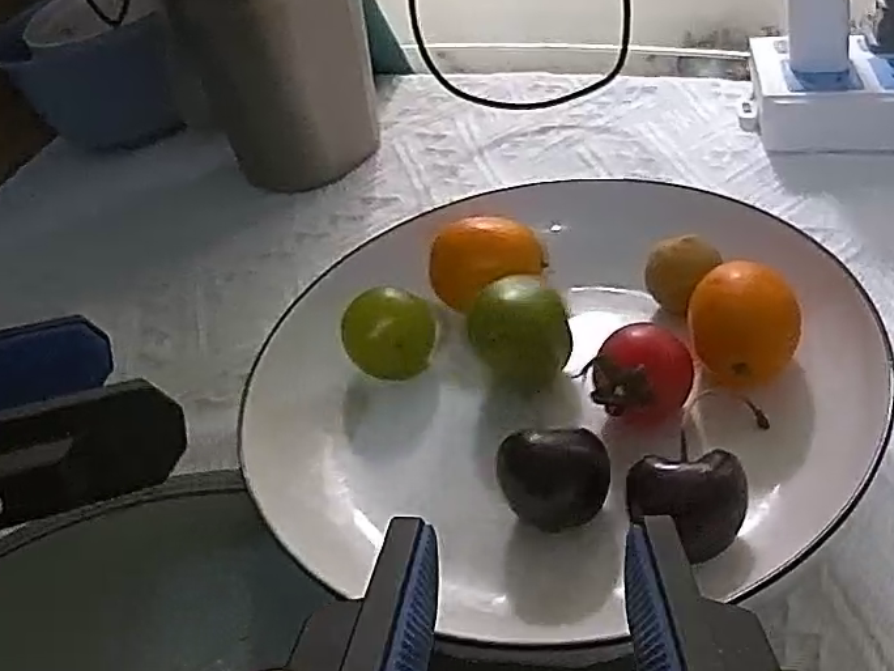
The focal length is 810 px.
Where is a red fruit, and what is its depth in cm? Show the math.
Pixel: (645, 366)
Edges: (601, 348), (685, 401)
Apparent span = sqrt((685 - 601)**2 + (401 - 348)**2) = 99 px
Actual span ~ 2.6 cm
Distance = focal length * actual span / apparent span = 810 * 2.6 / 99 = 21.3 cm
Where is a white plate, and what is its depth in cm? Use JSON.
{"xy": [340, 450], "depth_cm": 22.8}
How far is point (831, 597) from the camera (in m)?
0.18
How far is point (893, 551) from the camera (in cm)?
18.6
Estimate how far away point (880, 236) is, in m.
0.28
